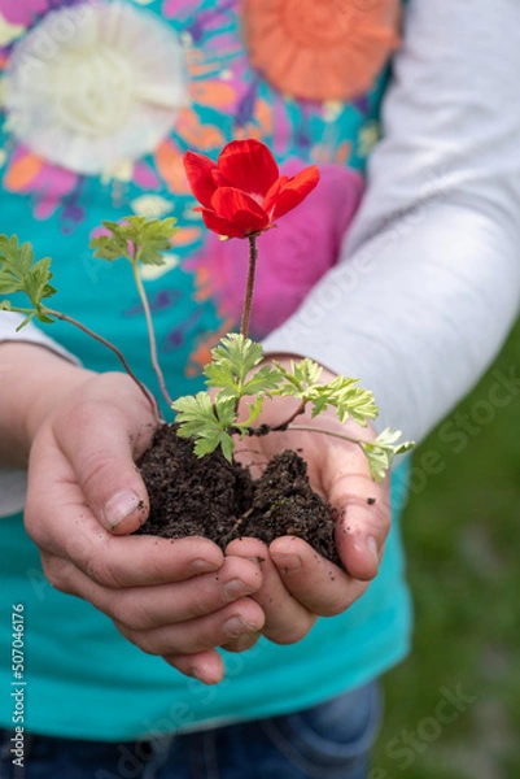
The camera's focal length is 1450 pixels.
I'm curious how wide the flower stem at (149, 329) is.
0.2 centimetres
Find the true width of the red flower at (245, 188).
4.8 centimetres
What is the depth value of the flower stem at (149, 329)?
64.9 centimetres
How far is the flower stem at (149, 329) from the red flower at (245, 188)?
9.2 centimetres
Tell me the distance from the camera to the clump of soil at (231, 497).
64.2 centimetres
